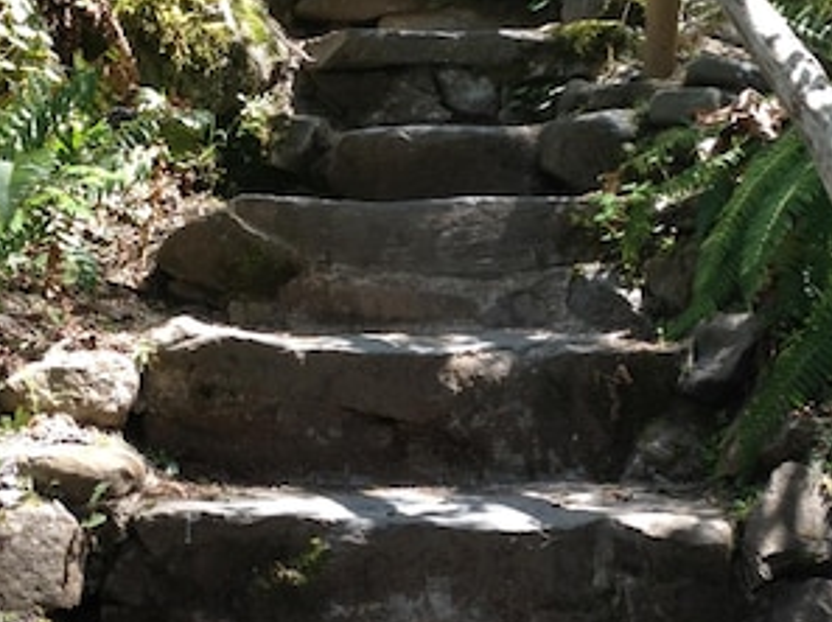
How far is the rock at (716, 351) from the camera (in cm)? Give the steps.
Endpoints: (738, 312), (696, 400)
Actual size ≈ 24.5 cm
Apparent size = √((738 − 696)² + (400 − 312)²) = 98 px
Focal length ≈ 1520 px
Distance from the camera = focal length × actual size / apparent size = 1520 × 24.5 / 98 = 380.0 cm
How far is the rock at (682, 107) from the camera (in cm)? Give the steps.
Endpoints: (640, 110), (724, 100)
Actual size ≈ 25.1 cm
Apparent size = √((724 − 640)² + (110 − 100)²) = 85 px
Distance from the camera = focal length × actual size / apparent size = 1520 × 25.1 / 85 = 448.8 cm
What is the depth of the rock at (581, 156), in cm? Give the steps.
Endpoints: (538, 138), (635, 138)
Actual size ≈ 30.5 cm
Apparent size = 635 − 538 = 97 px
Distance from the camera = focal length × actual size / apparent size = 1520 × 30.5 / 97 = 477.9 cm
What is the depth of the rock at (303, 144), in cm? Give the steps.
Endpoints: (266, 143), (331, 142)
Actual size ≈ 21.3 cm
Apparent size = √((331 − 266)² + (143 − 142)²) = 65 px
Distance from the camera = focal length × actual size / apparent size = 1520 × 21.3 / 65 = 498.1 cm
